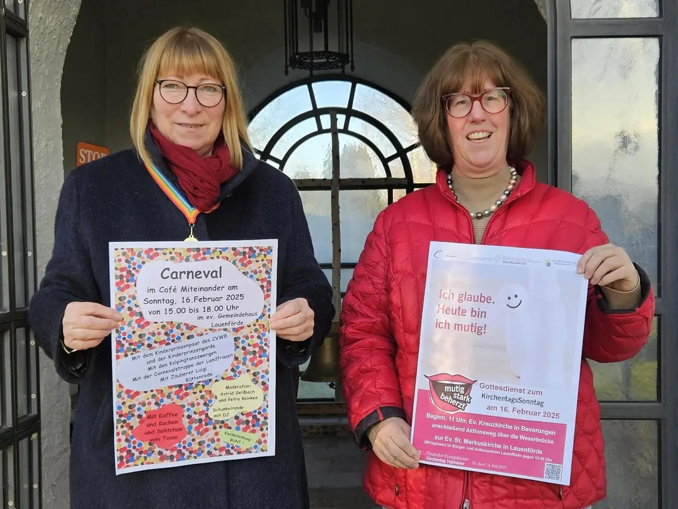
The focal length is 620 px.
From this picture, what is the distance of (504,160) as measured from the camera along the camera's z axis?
1.50 meters

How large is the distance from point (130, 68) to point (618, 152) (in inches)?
259

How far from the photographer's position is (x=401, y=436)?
1354 millimetres

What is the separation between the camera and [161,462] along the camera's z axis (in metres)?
1.32

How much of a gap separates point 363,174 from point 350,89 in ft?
3.44

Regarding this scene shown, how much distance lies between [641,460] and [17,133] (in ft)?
7.34

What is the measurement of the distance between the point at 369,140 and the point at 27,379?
20.6 feet

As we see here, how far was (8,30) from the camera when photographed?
185 centimetres

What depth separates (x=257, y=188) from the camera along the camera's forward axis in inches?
58.7

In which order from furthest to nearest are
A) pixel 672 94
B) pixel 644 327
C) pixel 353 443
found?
pixel 353 443 > pixel 672 94 > pixel 644 327

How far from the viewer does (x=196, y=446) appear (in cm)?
134

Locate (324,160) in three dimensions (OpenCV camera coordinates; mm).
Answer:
(-179, -1170, 7737)

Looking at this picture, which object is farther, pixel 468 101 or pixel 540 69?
pixel 540 69

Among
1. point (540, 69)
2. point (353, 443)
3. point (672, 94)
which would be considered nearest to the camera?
point (672, 94)

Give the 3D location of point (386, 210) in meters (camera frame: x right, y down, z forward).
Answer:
(0.12, -0.11, 1.53)

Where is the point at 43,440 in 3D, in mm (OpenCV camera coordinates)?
(-942, 594, 1995)

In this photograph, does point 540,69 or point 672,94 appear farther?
point 540,69

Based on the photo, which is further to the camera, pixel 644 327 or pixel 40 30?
pixel 40 30

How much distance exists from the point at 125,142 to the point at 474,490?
22.8 ft

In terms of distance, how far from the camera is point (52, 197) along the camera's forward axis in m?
2.08

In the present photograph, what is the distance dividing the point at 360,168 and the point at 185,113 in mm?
6577

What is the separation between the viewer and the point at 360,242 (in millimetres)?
7939

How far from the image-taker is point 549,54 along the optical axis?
2.04m
